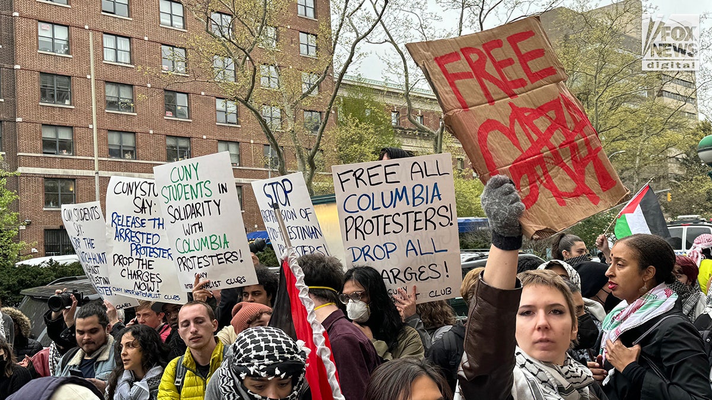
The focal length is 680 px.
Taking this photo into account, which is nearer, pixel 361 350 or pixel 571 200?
pixel 571 200

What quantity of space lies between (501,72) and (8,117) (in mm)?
34559

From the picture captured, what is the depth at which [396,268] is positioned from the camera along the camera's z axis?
188 inches

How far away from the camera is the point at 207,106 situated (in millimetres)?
39438

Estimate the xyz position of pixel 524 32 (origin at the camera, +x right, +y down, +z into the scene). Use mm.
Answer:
(762, -755, 3078)

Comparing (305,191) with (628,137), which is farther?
(628,137)

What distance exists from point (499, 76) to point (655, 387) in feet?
5.15

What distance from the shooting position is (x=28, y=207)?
32.9 metres

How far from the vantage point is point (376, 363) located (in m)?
3.63

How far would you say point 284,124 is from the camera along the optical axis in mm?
34750

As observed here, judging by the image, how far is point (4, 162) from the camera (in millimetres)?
31656

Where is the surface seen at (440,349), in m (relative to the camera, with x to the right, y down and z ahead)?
(0.44, 0.78, 3.54)

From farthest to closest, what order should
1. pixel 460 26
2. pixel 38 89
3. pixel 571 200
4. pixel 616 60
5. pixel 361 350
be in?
pixel 38 89, pixel 616 60, pixel 460 26, pixel 361 350, pixel 571 200

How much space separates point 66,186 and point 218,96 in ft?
32.9

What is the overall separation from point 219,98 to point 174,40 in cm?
416

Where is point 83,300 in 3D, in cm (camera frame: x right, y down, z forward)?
(-282, 104, 706)

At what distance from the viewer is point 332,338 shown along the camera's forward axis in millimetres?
3510

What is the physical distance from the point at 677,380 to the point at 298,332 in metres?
1.84

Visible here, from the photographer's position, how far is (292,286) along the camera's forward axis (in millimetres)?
3713

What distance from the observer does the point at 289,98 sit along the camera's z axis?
81.4 feet

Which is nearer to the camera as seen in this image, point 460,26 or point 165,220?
point 165,220

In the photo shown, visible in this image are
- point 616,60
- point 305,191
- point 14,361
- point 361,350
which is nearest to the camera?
point 361,350

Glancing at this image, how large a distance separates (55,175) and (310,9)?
60.2ft
